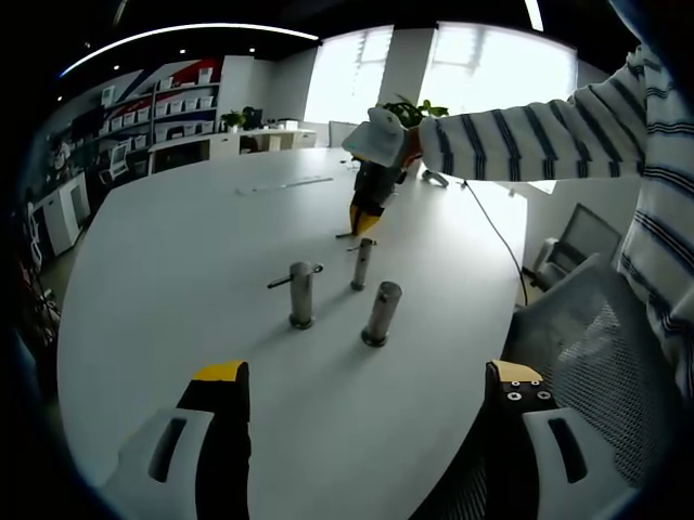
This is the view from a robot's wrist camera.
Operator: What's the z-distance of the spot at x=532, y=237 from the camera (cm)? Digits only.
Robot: 195.3
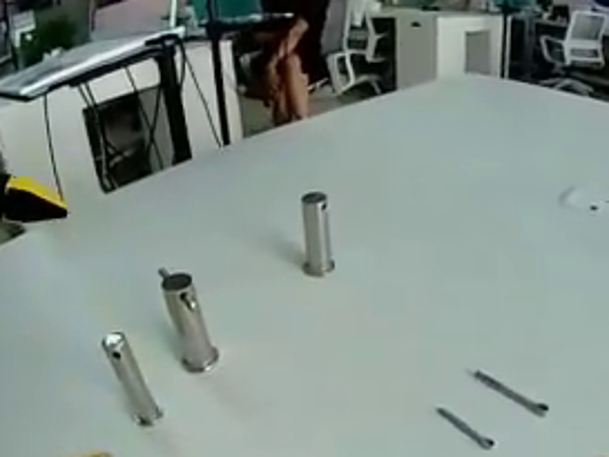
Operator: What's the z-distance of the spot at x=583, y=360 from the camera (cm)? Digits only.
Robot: 26.4
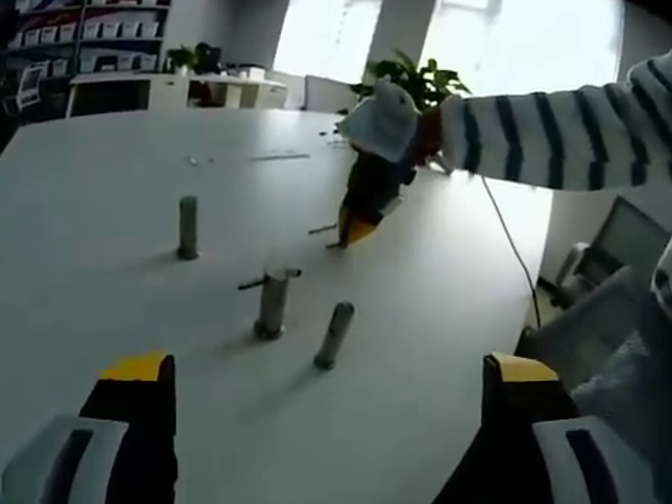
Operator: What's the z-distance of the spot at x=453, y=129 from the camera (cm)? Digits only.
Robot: 29.6
